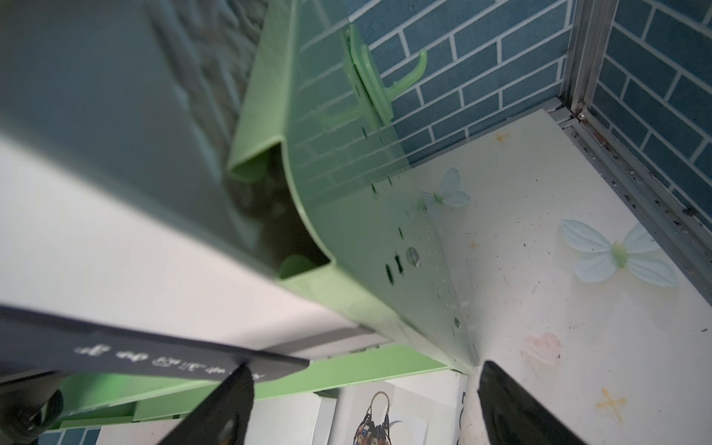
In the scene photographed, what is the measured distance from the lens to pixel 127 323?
59 millimetres

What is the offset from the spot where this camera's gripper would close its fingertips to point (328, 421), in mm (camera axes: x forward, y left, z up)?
(221, 42, -171)

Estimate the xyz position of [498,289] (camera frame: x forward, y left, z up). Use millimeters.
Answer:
(346, -188, -72)

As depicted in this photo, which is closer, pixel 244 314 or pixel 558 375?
pixel 244 314

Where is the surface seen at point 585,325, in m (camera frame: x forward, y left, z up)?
(0.289, -0.258, -0.099)

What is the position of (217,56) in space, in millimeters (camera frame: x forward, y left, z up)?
(56, 32, 37)

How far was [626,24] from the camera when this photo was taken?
0.323 m

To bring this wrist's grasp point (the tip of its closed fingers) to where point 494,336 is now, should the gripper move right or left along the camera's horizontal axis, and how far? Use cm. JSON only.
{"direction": "right", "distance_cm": 17.2}

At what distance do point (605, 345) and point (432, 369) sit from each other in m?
0.209

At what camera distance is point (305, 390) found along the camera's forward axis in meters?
0.274

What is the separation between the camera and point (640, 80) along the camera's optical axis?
332 millimetres

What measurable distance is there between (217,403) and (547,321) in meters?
0.360

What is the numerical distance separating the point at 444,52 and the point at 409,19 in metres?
0.072

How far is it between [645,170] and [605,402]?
1.027 feet

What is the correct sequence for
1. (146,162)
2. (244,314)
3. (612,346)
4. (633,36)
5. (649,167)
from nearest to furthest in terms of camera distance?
(146,162), (244,314), (612,346), (633,36), (649,167)

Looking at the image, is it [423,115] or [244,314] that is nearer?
[244,314]

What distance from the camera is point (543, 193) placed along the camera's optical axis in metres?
0.374

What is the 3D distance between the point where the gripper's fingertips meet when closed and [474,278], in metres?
0.318

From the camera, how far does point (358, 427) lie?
0.311 m

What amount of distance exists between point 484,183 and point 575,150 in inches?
5.17

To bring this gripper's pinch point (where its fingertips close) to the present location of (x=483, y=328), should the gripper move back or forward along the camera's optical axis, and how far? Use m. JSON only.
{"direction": "forward", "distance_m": 0.239}

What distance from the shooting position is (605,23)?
0.338m

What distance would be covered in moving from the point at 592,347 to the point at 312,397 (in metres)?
0.333

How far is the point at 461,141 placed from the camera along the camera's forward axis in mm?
496

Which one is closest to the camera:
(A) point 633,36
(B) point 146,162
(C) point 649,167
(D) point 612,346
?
(B) point 146,162

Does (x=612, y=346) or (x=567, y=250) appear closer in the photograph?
(x=612, y=346)

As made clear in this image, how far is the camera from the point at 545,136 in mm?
411
